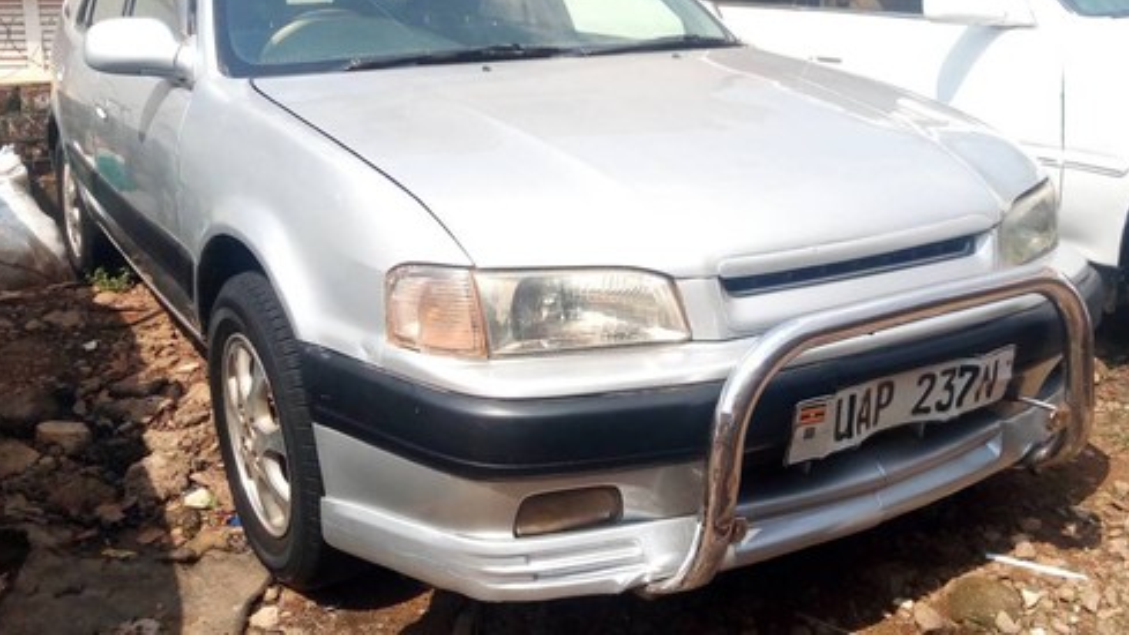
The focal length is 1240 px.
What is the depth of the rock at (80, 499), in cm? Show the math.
Opposite edges: (47, 493), (113, 499)
Actual size ≈ 17.7 cm
Size in pixels = √((113 − 47)² + (499 − 493)²) = 66 px
Distance from the camera = focal length × actual size / size in pixels = 1240 × 17.7 / 66 = 332.5 cm
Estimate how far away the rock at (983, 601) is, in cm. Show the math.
Opposite edges: (942, 601), (1022, 601)
Actual size ≈ 17.9 cm
Size in pixels = 1022 − 942 = 80 px
Distance from the camera = focal length × actual size / size in pixels = 1240 × 17.9 / 80 = 277.4 cm
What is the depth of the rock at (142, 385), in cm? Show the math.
Opposite edges: (109, 386), (168, 385)
Actual size ≈ 19.1 cm
Size in pixels = √((168 − 109)² + (386 − 385)²) = 59 px
Distance from the camera = focal length × actual size / size in pixels = 1240 × 19.1 / 59 = 401.4 cm
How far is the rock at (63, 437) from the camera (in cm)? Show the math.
Opposite edges: (35, 436), (91, 438)
Actual size ≈ 16.4 cm
Size in pixels = √((91 − 35)² + (438 − 436)²) = 56 px
Distance from the camera = focal length × actual size / size in pixels = 1240 × 16.4 / 56 = 363.1 cm
